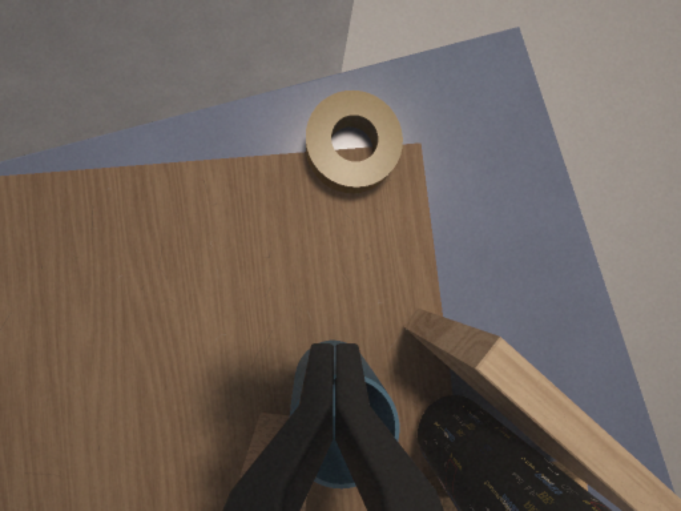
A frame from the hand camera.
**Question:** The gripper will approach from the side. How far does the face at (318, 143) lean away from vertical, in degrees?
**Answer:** 90

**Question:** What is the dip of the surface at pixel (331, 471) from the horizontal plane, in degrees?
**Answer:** 90

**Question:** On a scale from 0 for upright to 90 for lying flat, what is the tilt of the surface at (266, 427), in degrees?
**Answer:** 0

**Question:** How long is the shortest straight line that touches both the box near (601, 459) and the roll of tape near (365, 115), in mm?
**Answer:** 93

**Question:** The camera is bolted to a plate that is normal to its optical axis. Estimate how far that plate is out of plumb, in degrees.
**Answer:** 84

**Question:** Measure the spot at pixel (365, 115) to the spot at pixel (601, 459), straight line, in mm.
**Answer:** 220

